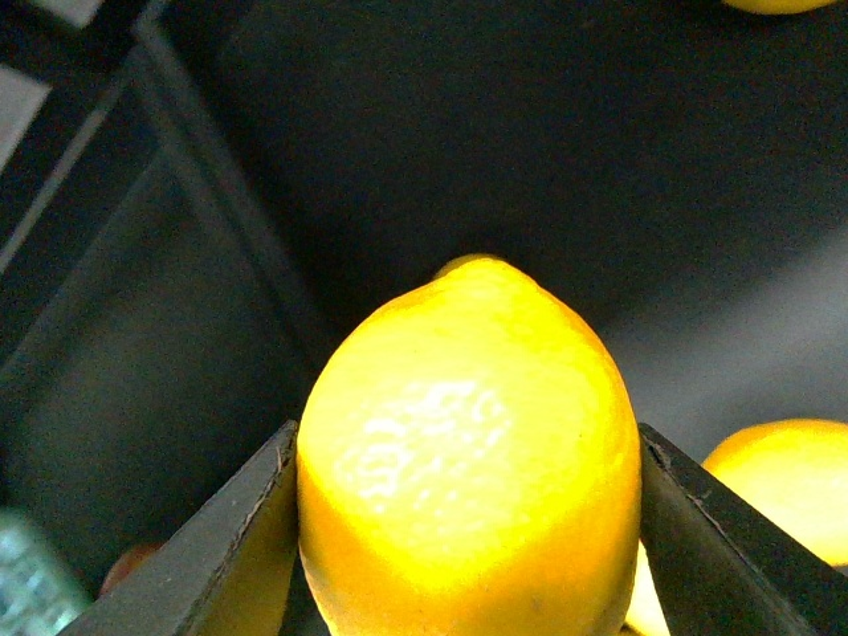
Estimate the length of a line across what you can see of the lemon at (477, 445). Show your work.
Physical size ≈ 5.6 cm
Edge pixels: (297, 445), (639, 445)
Size in the image = 639 − 297 = 342 px
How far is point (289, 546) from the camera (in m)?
0.09
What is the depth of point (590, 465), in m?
0.08
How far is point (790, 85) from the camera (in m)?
0.29
